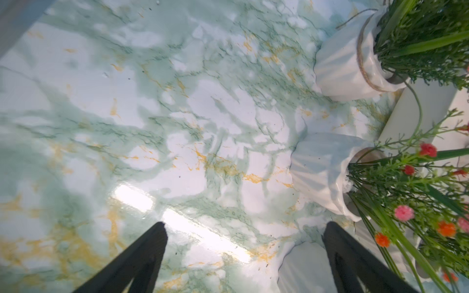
Determine whether the potted gypsophila @ (x=411, y=41) is within 100mm of the end-effector fingertips. (yes/no)
No
Sideways move to line up with the ribbed white pot @ (x=341, y=81), please.
The off-center distance of the ribbed white pot @ (x=341, y=81) from the gripper centerline is 126mm to the right.
In gripper-forward terms, how far away is the ribbed white pot @ (x=341, y=81) from the tips?
Along where the gripper points, the separation between its tips and the ribbed white pot @ (x=341, y=81) is 154mm.
